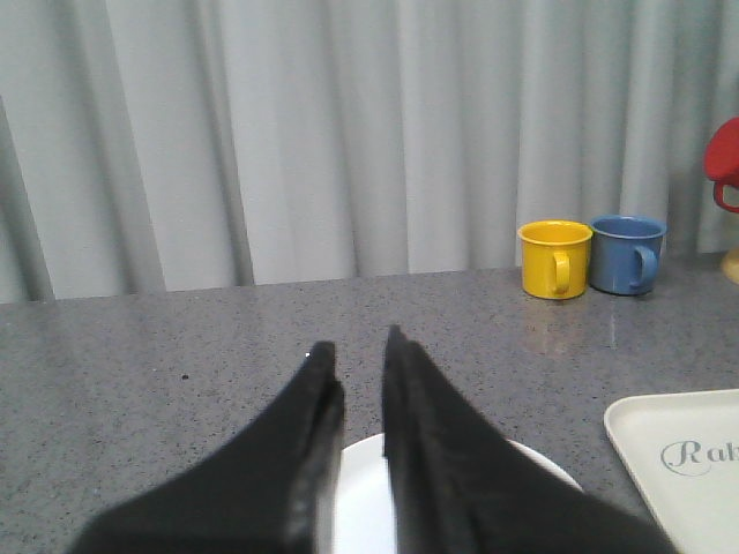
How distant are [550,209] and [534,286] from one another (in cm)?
11.4

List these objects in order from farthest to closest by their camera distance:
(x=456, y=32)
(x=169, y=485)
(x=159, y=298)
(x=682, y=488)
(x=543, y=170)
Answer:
1. (x=159, y=298)
2. (x=543, y=170)
3. (x=456, y=32)
4. (x=682, y=488)
5. (x=169, y=485)

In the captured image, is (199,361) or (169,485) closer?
(169,485)

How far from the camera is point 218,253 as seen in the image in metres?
0.723

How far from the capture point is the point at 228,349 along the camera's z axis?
0.583m

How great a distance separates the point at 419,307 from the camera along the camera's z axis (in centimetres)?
63.9

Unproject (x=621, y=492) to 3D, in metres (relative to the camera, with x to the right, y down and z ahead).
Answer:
(0.159, 0.152, 0.361)

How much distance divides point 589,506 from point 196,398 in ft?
1.588

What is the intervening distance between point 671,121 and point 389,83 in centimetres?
32.8

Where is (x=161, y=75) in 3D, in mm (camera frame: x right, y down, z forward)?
(-235, -198, 641)

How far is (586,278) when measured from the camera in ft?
2.061

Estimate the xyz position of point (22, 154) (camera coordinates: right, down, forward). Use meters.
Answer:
(-0.412, -0.115, 0.676)

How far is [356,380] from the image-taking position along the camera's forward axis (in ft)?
1.667

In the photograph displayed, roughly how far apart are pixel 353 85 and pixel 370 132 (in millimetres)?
56

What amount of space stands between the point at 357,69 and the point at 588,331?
0.378 m

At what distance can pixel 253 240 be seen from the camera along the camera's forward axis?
711mm

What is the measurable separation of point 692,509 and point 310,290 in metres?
0.469

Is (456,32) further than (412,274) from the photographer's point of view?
No

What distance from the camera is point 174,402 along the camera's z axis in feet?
1.644

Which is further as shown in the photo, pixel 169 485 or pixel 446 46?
pixel 446 46

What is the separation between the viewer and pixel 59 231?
71.1 centimetres

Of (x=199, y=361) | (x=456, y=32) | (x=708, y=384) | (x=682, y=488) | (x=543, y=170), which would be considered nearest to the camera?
(x=682, y=488)

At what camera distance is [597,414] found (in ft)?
1.432
